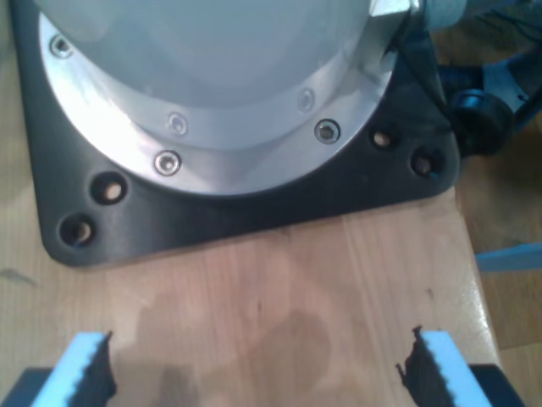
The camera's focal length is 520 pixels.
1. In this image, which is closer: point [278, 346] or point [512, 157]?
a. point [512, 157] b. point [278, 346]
b. point [278, 346]
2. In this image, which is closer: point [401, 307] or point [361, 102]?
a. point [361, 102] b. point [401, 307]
a. point [361, 102]
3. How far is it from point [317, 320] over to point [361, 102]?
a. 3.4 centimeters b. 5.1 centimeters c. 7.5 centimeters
c. 7.5 centimeters
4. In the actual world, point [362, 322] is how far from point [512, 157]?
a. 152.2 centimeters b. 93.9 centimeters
b. 93.9 centimeters
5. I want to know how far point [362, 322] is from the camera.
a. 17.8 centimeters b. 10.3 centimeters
a. 17.8 centimeters
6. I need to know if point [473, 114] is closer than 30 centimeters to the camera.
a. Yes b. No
a. Yes
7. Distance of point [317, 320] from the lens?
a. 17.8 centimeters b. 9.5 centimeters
a. 17.8 centimeters
